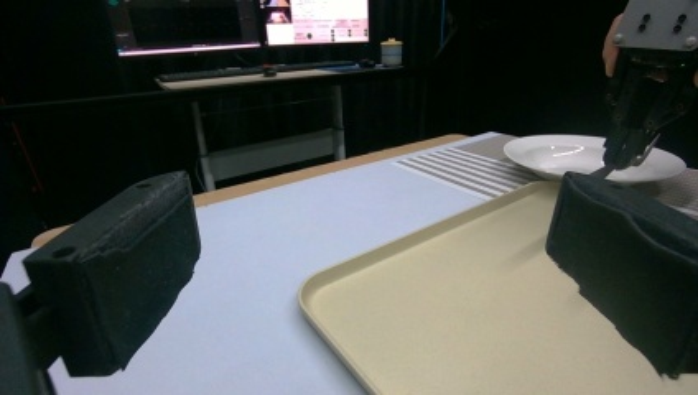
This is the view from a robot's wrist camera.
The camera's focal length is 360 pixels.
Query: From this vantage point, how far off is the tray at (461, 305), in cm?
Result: 27.7 cm
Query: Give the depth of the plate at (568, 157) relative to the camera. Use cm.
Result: 55.6 cm
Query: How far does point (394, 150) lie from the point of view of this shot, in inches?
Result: 28.8 in
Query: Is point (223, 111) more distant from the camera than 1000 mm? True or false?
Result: true
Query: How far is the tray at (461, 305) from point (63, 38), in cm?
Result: 162.4 cm
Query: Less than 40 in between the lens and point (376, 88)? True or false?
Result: false
